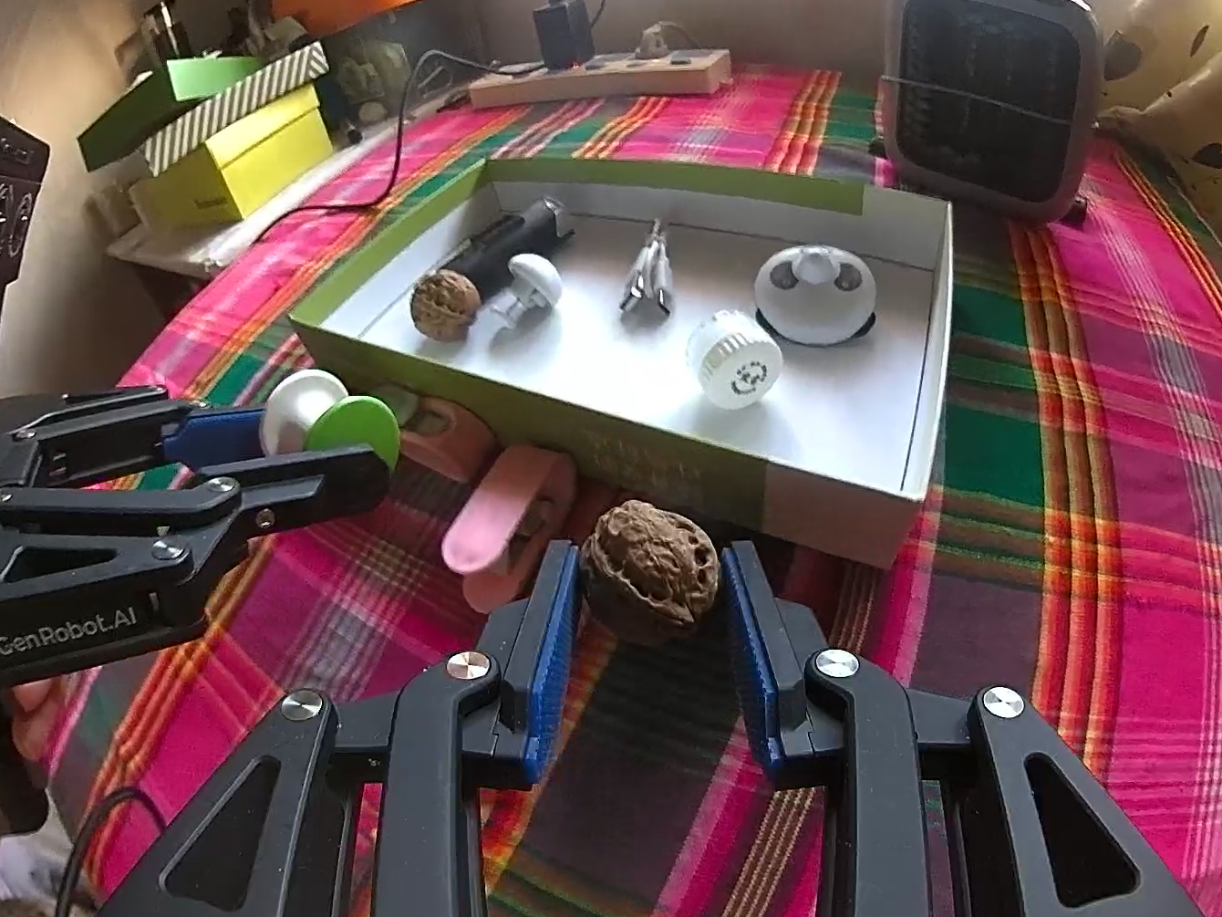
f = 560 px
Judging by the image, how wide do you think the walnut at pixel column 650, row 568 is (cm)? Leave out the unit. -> 2.8
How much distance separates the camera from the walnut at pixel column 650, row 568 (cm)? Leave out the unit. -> 10.4
